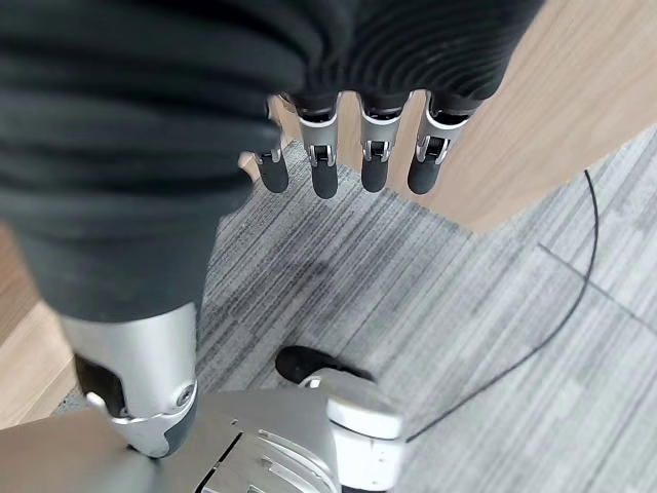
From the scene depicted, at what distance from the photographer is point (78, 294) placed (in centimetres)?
6.2

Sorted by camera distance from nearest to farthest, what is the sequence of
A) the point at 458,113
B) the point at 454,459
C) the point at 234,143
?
the point at 234,143 → the point at 458,113 → the point at 454,459

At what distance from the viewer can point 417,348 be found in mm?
615

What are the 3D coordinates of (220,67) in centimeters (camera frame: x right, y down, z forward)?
(-1.4, -3.0, 5.0)

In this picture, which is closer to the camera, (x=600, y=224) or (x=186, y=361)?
(x=186, y=361)

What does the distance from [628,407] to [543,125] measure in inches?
24.10

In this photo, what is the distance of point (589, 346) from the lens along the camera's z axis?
61.7 cm

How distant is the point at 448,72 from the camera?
7.7cm

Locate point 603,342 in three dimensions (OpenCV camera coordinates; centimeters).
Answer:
(55.3, 15.6, 61.9)

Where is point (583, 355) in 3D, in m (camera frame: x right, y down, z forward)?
(0.511, 0.180, 0.615)

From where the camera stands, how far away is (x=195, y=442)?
150 millimetres

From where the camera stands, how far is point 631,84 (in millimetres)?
253

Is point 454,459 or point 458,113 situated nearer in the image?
point 458,113

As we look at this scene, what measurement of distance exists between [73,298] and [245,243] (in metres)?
0.595

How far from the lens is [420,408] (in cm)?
60.0

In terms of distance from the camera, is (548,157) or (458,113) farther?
(548,157)

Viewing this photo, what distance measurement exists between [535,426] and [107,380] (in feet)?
2.446

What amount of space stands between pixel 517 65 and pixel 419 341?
46.5 cm

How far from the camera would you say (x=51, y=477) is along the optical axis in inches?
4.25

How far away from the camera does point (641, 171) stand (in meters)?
0.665

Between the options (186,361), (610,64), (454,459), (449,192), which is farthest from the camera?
(454,459)

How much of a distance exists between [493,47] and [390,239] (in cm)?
58.7

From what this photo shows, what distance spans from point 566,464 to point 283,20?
2.688ft
